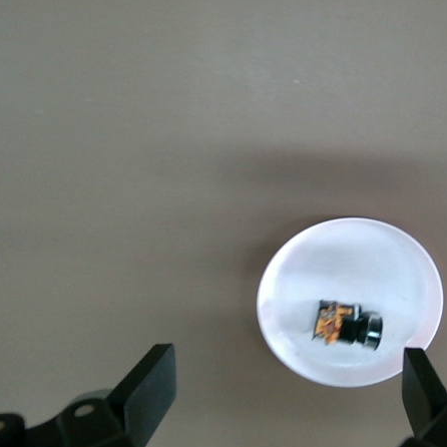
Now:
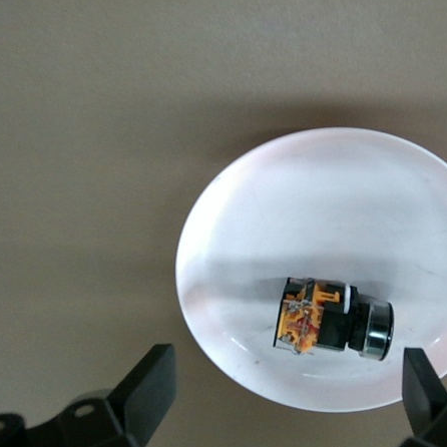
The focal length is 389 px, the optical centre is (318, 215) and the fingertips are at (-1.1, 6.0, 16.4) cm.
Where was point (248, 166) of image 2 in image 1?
[303, 236]
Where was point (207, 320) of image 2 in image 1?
[271, 324]
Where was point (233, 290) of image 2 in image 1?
[287, 306]
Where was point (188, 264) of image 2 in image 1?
[264, 291]
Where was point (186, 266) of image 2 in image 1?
[264, 291]
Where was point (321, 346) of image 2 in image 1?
[340, 340]
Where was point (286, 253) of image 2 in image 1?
[320, 284]
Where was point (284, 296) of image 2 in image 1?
[319, 310]
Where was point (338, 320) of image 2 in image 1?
[350, 325]
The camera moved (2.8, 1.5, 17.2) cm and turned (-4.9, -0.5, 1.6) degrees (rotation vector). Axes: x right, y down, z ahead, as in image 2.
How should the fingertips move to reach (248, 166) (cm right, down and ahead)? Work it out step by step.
Match in image 1: (303, 236)
Lens distortion: small
Corrected for the turn = (303, 236) rotated by (4.9, 0.5, -1.6) degrees = (307, 203)
Parallax in x = 307 - 248 = 59 px
Pixels from centre = 307 - 318 = -11 px
Depth = (focal length * move right - pixels from centre * move ahead) / parallax = (389 * 2.8 - (-11) * 17.2) / 59 = (1089.2 - (-189.2)) / 59 = 1278.4 / 59 = 21.7 cm
Right of the camera = (x - centre x) * depth / focal length = (248 - 318) * 21.7 / 389 = -3.9 cm
Down from the camera = (y - centre y) * depth / focal length = (166 - 215) * 21.7 / 389 = -2.7 cm
From the fingertips = (right, down, depth) - fingertips = (-3.9, -2.7, 21.7) - (-1.1, 6.0, 16.4) = (-2.8, -8.7, 5.3) cm
Would closing now pinch that exact spot? no
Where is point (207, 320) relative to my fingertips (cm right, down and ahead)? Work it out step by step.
Match in image 1: (271, 324)
Lens distortion: small
Corrected for the turn = (271, 324) rotated by (4.9, 0.5, -1.6) degrees = (278, 290)
Parallax in x = 278 - 207 = 71 px
Pixels from centre = 278 - 318 = -40 px
Depth = (focal length * move right - pixels from centre * move ahead) / parallax = (389 * 2.8 - (-40) * 17.2) / 71 = (1089.2 - (-688)) / 71 = 1777.2 / 71 = 25.0 cm
Right of the camera = (x - centre x) * depth / focal length = (207 - 318) * 25.0 / 389 = -7.1 cm
Down from the camera = (y - centre y) * depth / focal length = (320 - 215) * 25.0 / 389 = 6.7 cm
From the fingertips = (right, down, depth) - fingertips = (-7.1, 6.7, 25.0) - (-1.1, 6.0, 16.4) = (-6.0, 0.7, 8.6) cm
Would closing now pinch that exact spot? no
